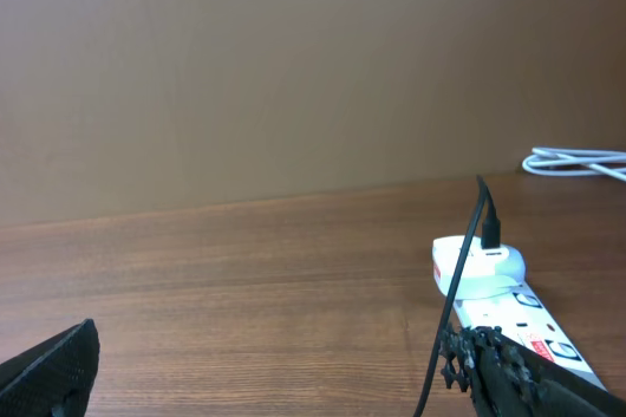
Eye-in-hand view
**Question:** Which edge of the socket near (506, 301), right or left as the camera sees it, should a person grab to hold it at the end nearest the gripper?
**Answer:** left

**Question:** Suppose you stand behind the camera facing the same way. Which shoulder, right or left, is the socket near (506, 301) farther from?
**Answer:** left

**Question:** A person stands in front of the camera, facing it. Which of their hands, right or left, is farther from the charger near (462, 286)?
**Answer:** right

